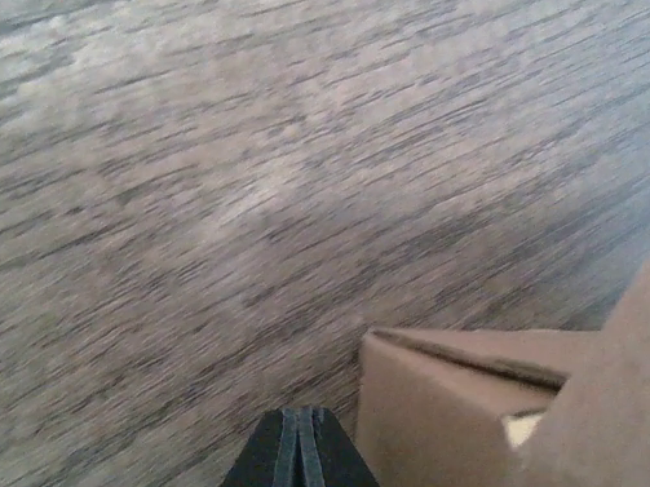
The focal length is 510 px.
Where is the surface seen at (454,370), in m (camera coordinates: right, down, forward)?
(0.025, 0.025, 0.099)

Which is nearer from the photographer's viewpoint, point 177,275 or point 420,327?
point 177,275

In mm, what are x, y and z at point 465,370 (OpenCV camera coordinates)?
(27, 25, 100)

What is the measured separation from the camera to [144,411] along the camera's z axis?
0.09m

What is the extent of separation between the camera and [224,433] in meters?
0.10

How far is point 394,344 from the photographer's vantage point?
0.11m

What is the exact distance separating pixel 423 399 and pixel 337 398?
20 millimetres

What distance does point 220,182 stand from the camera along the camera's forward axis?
0.09m

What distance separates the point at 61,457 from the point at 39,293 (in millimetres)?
29

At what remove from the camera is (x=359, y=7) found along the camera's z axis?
0.343 feet

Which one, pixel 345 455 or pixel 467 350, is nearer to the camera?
pixel 345 455

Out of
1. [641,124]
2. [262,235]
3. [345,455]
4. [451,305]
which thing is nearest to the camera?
[345,455]

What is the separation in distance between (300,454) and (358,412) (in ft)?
0.11

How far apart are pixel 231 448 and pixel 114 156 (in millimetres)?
59

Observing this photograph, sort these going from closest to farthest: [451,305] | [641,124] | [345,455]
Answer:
[345,455], [451,305], [641,124]

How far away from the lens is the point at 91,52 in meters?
0.08

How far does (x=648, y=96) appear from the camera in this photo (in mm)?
143

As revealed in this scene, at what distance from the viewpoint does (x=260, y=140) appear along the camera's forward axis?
0.10 m

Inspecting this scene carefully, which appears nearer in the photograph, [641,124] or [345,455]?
[345,455]

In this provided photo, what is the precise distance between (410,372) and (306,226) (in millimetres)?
35

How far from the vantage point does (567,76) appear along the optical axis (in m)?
0.13

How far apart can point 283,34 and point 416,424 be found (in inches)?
3.07

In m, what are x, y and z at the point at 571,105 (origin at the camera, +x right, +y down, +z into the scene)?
(0.062, -0.035, 0.131)
